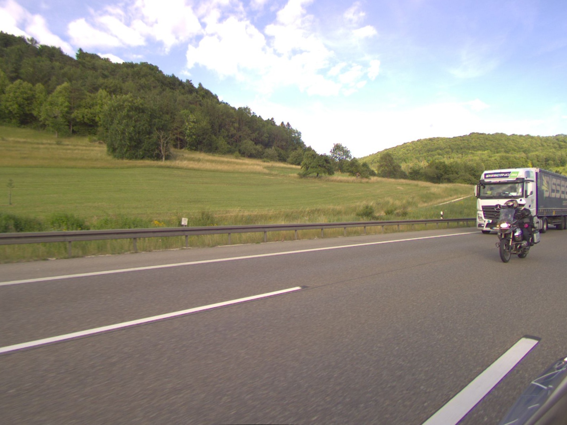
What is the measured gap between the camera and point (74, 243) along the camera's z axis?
12.0 m

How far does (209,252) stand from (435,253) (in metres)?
7.44

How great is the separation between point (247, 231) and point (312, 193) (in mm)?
49031

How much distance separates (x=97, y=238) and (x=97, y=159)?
76512 mm

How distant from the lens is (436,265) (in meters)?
9.46

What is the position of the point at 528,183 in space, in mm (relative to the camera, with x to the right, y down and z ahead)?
(13825, -1569, 20920)

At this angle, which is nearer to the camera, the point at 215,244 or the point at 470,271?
the point at 470,271

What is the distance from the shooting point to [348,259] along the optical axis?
10.4 m

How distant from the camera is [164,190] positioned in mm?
51097

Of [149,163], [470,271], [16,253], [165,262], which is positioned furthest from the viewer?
[149,163]

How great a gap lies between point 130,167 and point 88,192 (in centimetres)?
3241

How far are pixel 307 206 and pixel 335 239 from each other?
101 ft

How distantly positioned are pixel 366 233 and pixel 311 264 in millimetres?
11892

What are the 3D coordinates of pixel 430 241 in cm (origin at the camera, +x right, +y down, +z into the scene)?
(644, 123, 1599)

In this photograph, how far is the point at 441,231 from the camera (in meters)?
22.8

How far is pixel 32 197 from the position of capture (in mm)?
36767

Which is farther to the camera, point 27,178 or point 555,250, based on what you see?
point 27,178

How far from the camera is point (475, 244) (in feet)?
48.4

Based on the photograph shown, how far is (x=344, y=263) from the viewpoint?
31.3ft

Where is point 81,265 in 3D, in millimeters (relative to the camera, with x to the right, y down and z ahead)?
(-5233, 1316, 8799)

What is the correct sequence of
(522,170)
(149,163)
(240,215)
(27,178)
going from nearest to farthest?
(522,170)
(240,215)
(27,178)
(149,163)

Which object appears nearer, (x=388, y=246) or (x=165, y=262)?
(x=165, y=262)

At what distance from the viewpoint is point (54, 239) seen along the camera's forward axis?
999 centimetres
